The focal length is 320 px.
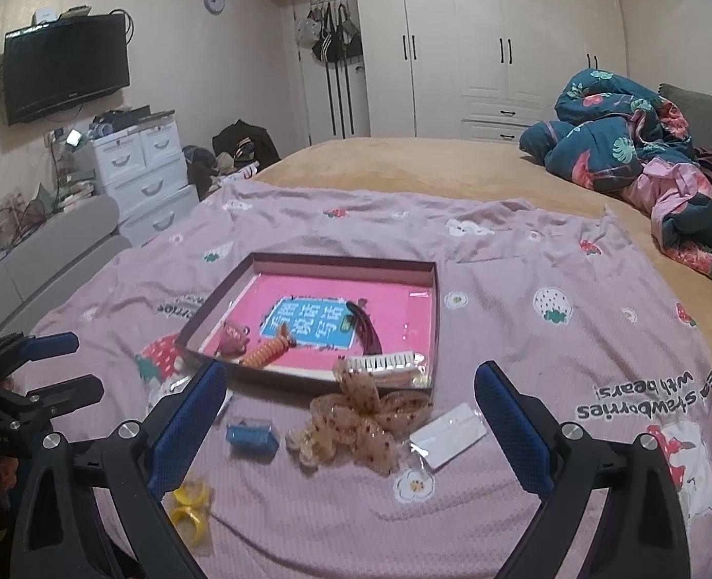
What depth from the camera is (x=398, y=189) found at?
0.851m

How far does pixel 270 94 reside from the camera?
2612 millimetres

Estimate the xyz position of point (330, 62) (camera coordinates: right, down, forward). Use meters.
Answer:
(-0.256, -2.377, 2.696)

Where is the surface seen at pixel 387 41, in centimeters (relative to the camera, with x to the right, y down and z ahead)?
(27.4, -202.7, 200.0)

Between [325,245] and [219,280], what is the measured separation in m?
0.196

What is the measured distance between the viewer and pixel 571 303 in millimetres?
376

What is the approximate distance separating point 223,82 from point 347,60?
1383 millimetres

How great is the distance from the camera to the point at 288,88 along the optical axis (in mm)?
2889

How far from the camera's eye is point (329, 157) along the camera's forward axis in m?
1.269

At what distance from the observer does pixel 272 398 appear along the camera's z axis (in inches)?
12.43

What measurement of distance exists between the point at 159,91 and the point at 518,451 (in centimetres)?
232.0

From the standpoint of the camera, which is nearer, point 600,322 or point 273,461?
point 273,461

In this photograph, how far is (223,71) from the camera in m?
1.947

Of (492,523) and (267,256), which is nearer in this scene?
(492,523)

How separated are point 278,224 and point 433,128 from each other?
2.244 m

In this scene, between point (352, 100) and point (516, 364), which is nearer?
point (516, 364)

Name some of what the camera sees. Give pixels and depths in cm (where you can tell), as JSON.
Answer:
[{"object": "blue clip", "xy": [249, 437], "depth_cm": 24.7}, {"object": "shallow box", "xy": [438, 300]}, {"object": "white comb", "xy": [384, 362], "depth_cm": 30.7}, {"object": "beige bow", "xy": [364, 415], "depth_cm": 27.1}, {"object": "clear packet", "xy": [449, 435]}, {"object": "bag", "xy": [189, 503], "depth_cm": 19.9}]

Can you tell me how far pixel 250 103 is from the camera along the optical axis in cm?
237.5
